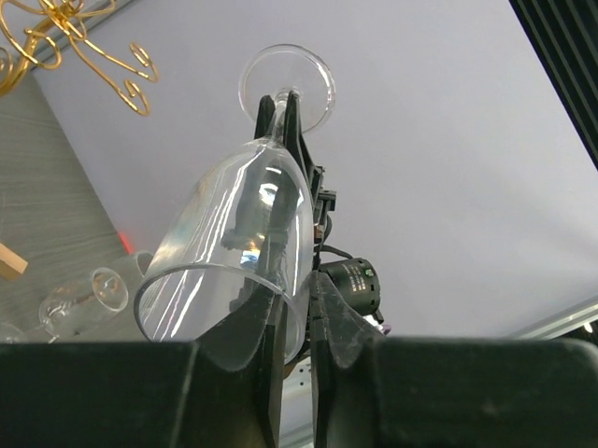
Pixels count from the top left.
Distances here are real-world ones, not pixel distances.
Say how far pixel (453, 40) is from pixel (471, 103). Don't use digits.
One hundred twenty-six millimetres
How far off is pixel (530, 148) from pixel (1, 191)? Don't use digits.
Nine hundred thirty-six millimetres
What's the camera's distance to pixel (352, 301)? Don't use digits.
Three hundred fifty-seven millimetres
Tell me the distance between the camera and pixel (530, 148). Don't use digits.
Seven hundred seventy-one millimetres
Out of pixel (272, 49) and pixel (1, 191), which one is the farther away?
Pixel (1, 191)
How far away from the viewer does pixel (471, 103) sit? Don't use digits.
Seven hundred eighty-one millimetres
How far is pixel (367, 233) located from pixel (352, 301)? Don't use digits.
Four hundred eighty-four millimetres
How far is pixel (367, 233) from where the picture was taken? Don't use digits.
Eight hundred thirty millimetres
